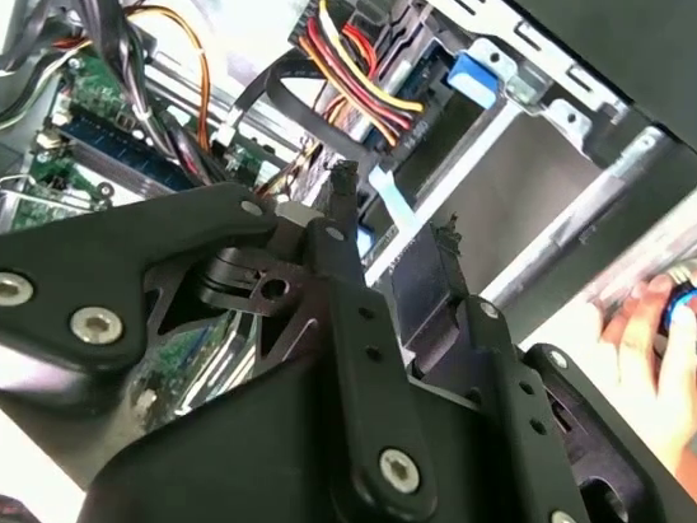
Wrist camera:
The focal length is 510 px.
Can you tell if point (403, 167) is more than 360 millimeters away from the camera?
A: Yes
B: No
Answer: B
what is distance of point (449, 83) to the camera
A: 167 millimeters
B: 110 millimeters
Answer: A
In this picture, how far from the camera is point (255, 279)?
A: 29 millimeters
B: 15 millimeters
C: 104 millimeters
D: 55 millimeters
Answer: C
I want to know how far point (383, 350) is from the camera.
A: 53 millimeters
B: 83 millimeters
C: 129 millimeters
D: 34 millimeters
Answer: B
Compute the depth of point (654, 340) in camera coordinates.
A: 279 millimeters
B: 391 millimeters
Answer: B
